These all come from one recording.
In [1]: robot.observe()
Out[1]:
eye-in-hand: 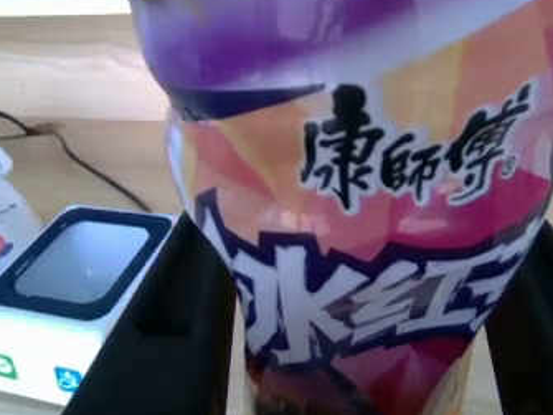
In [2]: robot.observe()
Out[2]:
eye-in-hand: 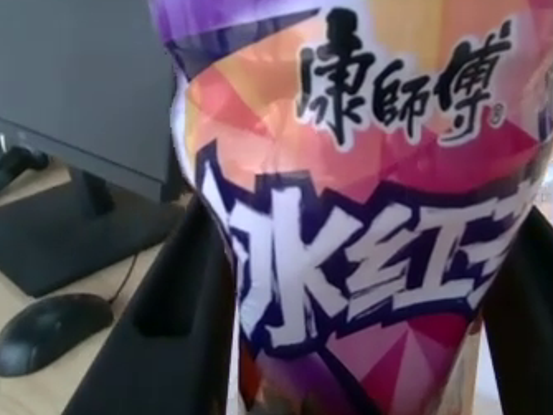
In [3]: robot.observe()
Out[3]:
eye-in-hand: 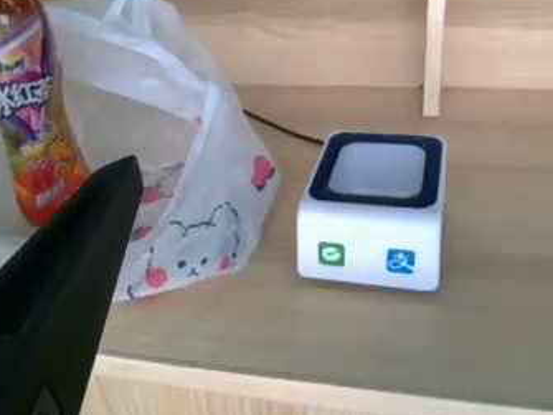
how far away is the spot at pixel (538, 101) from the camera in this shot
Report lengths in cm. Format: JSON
{"answer_cm": 62.5}
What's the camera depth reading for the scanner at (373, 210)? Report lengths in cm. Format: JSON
{"answer_cm": 34.8}
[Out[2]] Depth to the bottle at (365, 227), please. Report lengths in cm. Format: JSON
{"answer_cm": 6.8}
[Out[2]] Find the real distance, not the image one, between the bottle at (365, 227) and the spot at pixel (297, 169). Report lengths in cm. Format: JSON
{"answer_cm": 1.1}
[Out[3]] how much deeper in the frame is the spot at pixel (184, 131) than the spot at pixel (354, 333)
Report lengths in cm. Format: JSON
{"answer_cm": 21.4}
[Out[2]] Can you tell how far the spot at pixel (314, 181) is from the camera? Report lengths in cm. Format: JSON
{"answer_cm": 6.6}
